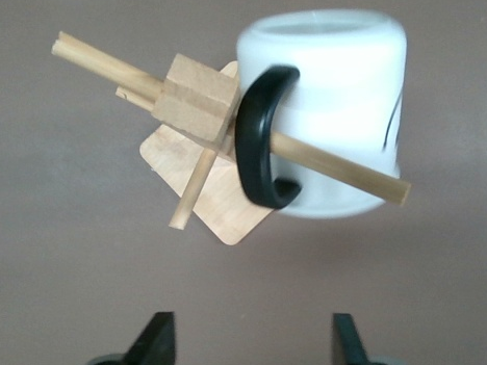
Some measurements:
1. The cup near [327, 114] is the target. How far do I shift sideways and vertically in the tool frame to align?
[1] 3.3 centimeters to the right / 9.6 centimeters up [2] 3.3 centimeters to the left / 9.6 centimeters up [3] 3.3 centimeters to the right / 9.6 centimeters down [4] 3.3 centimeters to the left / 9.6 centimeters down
1
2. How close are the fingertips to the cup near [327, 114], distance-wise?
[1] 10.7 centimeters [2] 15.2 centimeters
1
